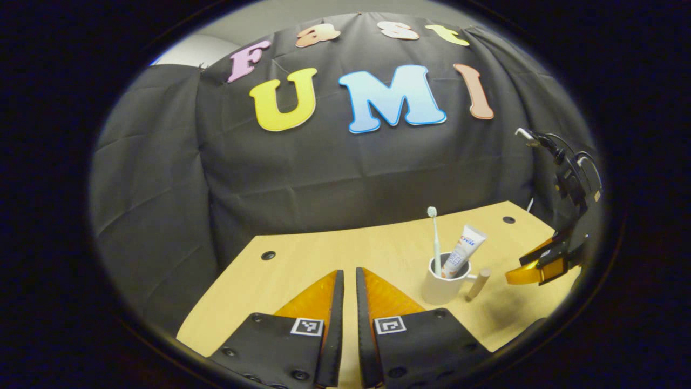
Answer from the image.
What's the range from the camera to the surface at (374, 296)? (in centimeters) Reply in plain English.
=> Relative to the camera, the surface at (374, 296) sits at a depth of 9.2 centimeters.
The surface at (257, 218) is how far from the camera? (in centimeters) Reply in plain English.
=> Along the camera's viewing axis, the surface at (257, 218) is 62.7 centimeters out.
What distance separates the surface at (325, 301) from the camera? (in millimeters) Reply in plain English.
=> The depth of the surface at (325, 301) is 87 millimeters.
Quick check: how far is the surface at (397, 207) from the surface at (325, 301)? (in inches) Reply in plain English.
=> The surface at (397, 207) and the surface at (325, 301) sit about 19.8 inches from each other.
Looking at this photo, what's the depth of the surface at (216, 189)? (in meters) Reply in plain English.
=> The surface at (216, 189) is at a depth of 0.614 meters.
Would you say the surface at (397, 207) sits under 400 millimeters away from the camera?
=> No
